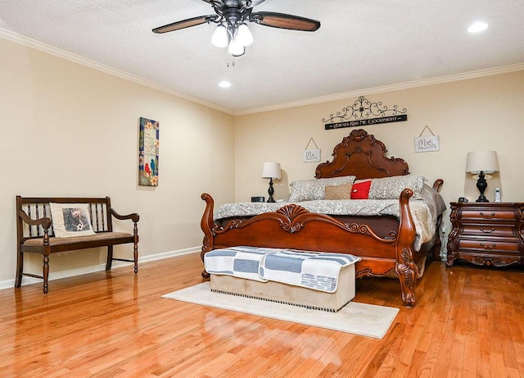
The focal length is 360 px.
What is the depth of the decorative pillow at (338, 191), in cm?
463.7
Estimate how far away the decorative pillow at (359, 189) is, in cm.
454.9
